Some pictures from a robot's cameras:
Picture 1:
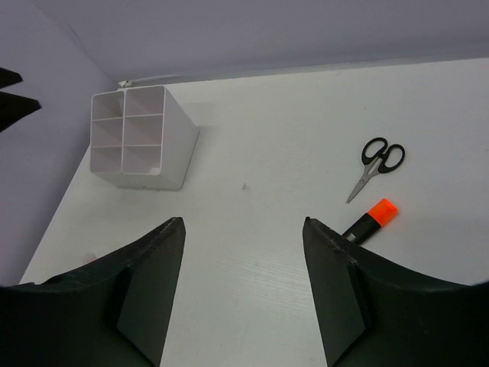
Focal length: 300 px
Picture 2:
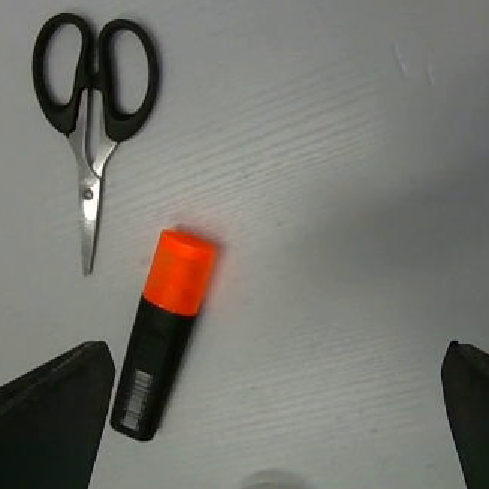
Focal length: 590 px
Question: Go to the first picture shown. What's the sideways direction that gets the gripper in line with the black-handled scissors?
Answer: Right

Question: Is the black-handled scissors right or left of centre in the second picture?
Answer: Left

